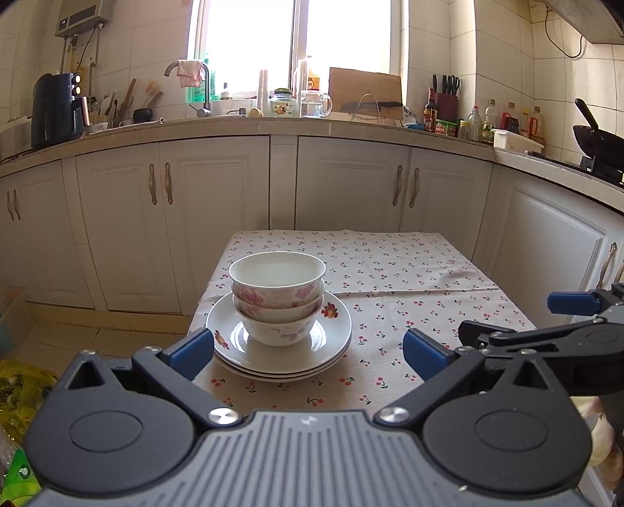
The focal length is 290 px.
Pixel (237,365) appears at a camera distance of 11.4 inches.
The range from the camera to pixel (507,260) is 35.3 inches.
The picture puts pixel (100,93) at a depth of 40.5 inches.
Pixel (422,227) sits 40.6 inches from the camera.
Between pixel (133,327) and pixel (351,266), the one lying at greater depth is pixel (133,327).
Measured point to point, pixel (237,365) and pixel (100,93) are 63.0 inches apart.
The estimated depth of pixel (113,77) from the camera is 40.1 inches.
